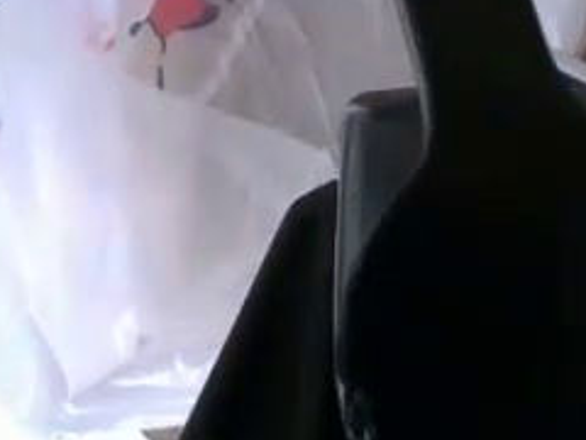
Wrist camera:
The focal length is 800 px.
The range from the camera to the point at 177,399 is 238 millimeters.
From the point at 513,108 to the point at 294,172 it is 236 millimeters.
The point at 123,211 sits 319 millimeters from the camera.
